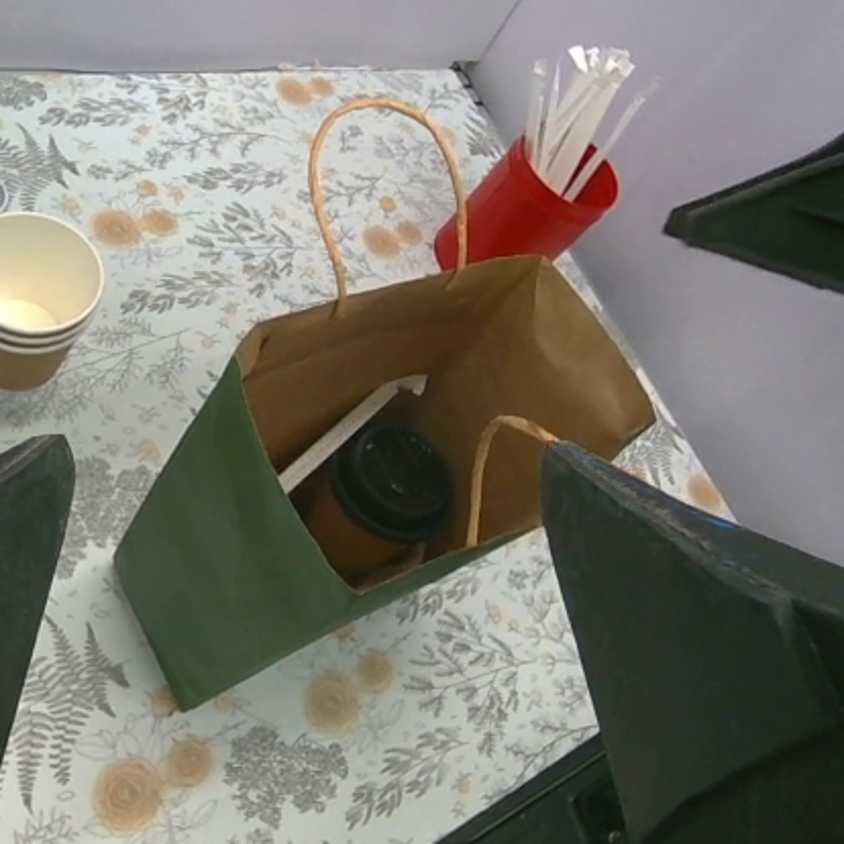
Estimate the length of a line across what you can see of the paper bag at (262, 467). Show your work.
Physical span ≈ 30.6 cm
Opposite edges: (124, 587), (504, 259)
Span in pixels = √((504 - 124)² + (587 - 259)²) = 502 px
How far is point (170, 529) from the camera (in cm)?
42.4
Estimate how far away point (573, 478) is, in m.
0.130
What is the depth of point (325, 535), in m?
0.534
